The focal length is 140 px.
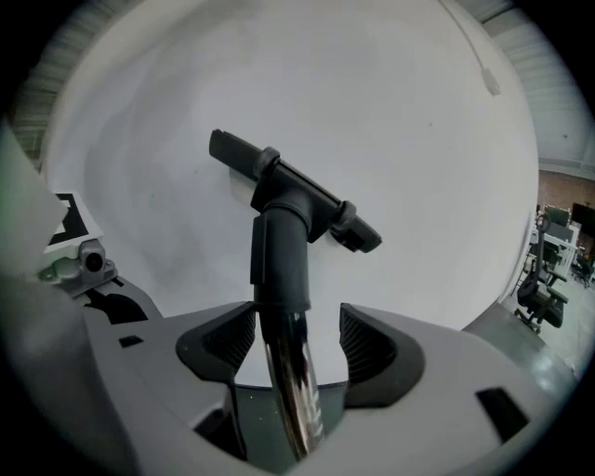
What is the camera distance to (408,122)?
8.01 inches

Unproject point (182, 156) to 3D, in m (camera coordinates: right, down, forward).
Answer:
(-0.184, -0.124, 0.166)

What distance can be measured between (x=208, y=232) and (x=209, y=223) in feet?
0.049

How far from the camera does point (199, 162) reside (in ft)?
0.568

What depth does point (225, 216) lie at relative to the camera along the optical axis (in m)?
0.197

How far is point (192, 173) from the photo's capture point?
0.176 m

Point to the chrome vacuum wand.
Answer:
[294, 400]

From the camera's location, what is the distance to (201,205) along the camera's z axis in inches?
7.46

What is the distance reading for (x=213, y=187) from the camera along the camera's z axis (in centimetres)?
18.6

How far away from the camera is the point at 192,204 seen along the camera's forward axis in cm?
18.7

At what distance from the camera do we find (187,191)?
0.593ft

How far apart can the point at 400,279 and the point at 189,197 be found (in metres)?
0.467

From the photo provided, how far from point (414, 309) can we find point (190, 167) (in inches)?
25.73

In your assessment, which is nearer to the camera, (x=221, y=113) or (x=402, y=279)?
(x=221, y=113)

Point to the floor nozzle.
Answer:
[290,189]

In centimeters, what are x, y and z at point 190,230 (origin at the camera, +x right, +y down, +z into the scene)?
(-17.5, -0.8, 19.2)

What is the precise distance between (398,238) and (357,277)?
0.389 ft
